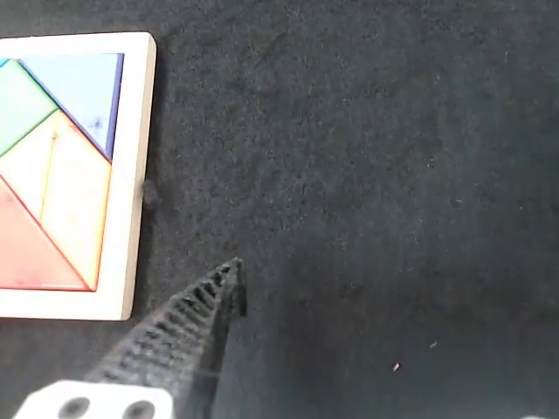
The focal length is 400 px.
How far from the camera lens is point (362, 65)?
0.161 m

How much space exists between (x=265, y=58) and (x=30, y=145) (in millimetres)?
102

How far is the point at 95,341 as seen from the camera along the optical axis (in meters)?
0.148

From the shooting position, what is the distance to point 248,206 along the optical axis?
154 millimetres

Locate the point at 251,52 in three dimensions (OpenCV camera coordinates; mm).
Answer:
(-10, -63, 166)

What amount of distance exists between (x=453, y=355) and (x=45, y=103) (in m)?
0.184

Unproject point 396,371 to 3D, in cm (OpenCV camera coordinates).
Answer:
(4.2, 5.8, 13.8)

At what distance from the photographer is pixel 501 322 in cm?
13.8

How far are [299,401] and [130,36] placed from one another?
0.158m

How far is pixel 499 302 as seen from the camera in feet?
0.457

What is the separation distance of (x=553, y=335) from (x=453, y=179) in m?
0.063

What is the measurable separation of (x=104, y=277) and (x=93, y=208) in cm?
2.7

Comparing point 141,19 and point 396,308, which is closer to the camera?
point 396,308

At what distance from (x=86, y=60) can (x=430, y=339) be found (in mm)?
173

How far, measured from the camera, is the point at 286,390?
0.139 m

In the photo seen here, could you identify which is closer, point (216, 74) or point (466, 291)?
point (466, 291)

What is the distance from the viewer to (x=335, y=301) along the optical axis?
14.4cm

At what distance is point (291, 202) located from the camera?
152mm

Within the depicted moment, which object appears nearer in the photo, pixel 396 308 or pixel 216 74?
pixel 396 308

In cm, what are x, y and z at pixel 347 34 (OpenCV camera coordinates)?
(3.0, -6.9, 16.3)

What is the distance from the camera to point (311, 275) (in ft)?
0.480
